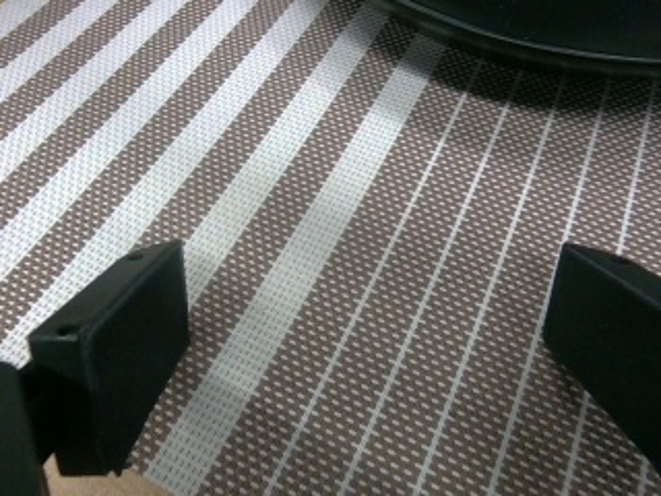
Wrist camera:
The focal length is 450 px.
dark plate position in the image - (589, 32)
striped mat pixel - (319, 236)
